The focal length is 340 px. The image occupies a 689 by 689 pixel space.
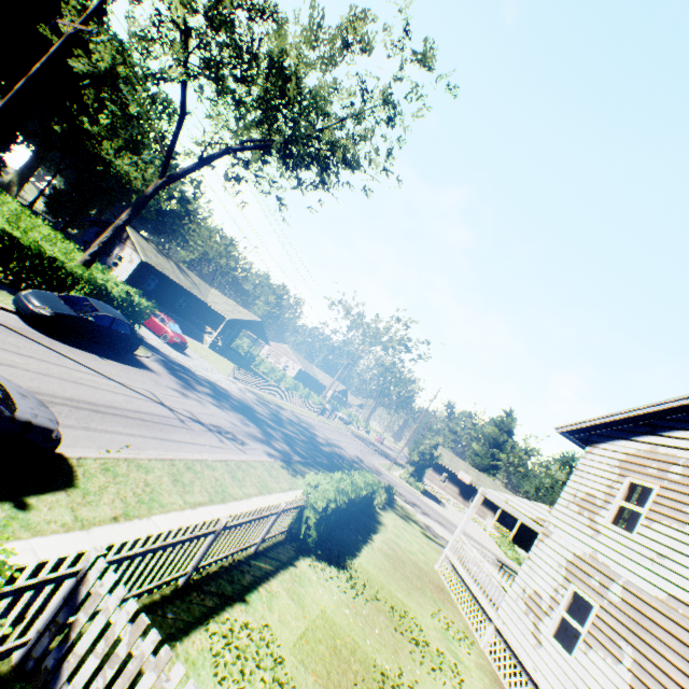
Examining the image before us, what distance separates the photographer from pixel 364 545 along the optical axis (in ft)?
43.5

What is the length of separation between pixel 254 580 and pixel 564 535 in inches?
386

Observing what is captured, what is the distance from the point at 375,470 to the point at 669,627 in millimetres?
28119

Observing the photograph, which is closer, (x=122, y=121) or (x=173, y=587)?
(x=173, y=587)

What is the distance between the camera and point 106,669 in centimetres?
335

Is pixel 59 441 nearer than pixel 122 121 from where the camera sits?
Yes

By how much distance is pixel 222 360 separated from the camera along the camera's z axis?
39875 mm

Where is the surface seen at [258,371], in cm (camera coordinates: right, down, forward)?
(-1411, 452, 5678)

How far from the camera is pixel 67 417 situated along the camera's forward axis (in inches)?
335

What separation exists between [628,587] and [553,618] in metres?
2.37

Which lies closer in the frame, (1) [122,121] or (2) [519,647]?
(2) [519,647]

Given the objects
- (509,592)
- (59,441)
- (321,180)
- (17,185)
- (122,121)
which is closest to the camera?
(59,441)

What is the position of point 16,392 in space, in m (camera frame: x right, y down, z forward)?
(-5.73, 0.84, 6.02)

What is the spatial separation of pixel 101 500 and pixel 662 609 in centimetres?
1201

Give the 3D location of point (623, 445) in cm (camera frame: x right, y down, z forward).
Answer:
(900, 324, 1110)

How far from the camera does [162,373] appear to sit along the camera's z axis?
17828mm

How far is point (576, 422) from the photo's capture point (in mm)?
12758

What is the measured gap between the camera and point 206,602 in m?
5.91

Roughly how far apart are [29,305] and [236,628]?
43.0 feet

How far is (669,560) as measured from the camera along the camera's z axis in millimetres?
8078

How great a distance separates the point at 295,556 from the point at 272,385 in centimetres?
2934

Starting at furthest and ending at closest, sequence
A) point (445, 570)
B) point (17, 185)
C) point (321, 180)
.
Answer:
point (17, 185)
point (321, 180)
point (445, 570)

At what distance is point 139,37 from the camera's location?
1469cm
